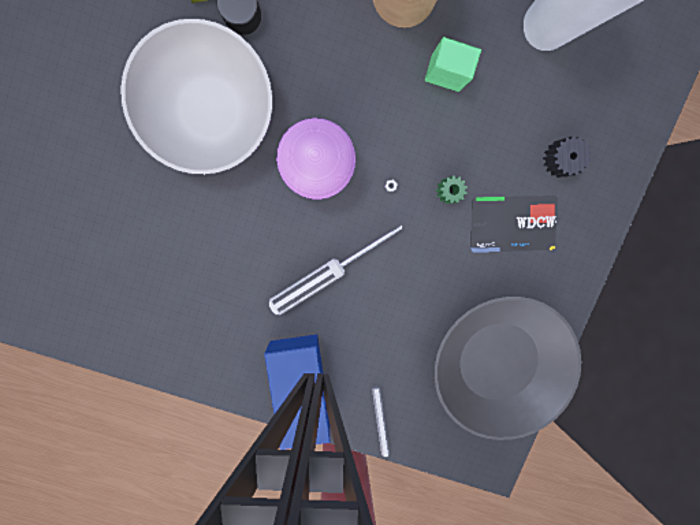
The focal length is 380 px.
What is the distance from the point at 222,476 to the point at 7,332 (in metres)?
0.939

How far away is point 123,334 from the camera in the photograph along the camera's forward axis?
0.369 metres

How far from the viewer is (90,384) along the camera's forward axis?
105.6cm

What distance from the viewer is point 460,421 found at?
37.4 centimetres

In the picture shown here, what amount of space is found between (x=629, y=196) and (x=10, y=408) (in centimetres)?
148.0

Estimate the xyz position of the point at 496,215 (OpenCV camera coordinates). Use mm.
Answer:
(145, -47, 372)

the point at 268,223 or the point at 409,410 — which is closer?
the point at 268,223

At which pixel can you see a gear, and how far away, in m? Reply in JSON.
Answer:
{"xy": [455, 189], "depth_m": 0.359}

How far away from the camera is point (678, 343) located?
565mm

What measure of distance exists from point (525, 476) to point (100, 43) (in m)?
1.416

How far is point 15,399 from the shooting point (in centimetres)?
105.1

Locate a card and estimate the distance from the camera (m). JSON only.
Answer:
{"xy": [513, 223], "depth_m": 0.374}

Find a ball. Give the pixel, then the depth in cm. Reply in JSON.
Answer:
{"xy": [316, 159], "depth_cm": 29.2}

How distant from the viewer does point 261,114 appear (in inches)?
13.16

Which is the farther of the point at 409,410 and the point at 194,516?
the point at 194,516

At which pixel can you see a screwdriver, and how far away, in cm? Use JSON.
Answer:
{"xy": [317, 280], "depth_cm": 35.3}

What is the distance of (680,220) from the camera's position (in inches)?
24.93

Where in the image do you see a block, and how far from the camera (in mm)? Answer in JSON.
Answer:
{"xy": [286, 373], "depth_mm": 345}

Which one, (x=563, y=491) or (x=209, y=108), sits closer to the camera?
(x=209, y=108)

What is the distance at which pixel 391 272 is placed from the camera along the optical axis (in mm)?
375

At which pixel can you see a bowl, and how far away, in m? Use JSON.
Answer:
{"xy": [196, 96], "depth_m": 0.340}

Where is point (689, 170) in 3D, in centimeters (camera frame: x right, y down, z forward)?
(58.5, -15.9, 64.9)

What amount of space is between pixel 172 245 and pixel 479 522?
1.298 m
